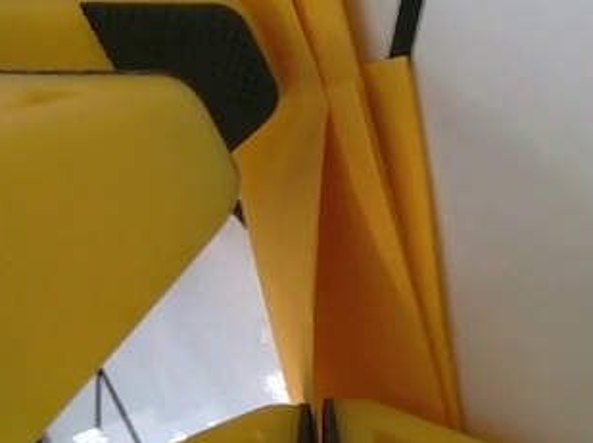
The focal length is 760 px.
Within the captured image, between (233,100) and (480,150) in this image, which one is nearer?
(480,150)

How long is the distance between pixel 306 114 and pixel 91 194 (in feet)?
0.12

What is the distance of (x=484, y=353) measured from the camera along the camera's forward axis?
0.275 feet

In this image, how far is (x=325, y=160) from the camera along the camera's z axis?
0.312 ft

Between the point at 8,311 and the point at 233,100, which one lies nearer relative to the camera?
the point at 8,311

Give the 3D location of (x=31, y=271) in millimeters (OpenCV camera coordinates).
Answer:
(-24, 4, 68)

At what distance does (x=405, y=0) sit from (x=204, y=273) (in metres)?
0.08

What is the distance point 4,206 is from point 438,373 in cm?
5.1

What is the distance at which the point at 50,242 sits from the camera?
2.71 inches

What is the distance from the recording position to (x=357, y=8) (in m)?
0.09

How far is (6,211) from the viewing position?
6.6 centimetres

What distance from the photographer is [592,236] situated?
6.8 cm

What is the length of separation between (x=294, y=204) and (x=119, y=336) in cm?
3.5

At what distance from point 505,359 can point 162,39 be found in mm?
57

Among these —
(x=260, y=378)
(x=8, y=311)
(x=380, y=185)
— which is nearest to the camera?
(x=8, y=311)

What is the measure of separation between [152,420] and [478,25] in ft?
0.49

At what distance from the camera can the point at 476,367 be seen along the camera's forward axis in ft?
0.28

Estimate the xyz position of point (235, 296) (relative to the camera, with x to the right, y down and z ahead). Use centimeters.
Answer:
(-1.1, 1.3, 13.7)

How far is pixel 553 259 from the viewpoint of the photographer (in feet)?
0.24

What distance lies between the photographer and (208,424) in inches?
6.34

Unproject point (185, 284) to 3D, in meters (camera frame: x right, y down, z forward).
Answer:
(-0.023, 0.013, 0.157)

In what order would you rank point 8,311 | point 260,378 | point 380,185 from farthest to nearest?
1. point 260,378
2. point 380,185
3. point 8,311

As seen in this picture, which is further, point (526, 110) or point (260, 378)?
point (260, 378)
